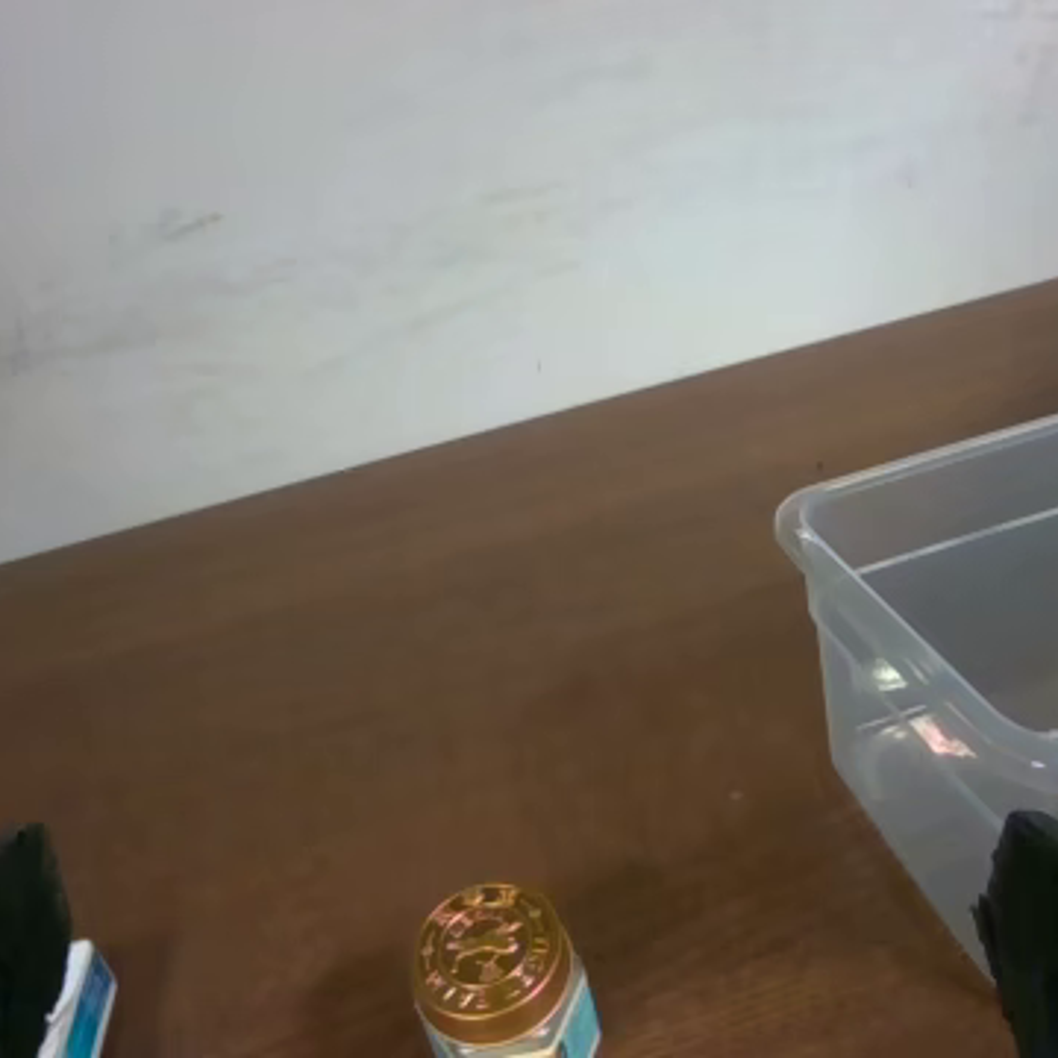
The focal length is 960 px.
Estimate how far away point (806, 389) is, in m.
0.596
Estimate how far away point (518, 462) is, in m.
0.580
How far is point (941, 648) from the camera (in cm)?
32.9
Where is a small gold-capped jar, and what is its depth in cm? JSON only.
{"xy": [504, 994], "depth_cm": 21.7}
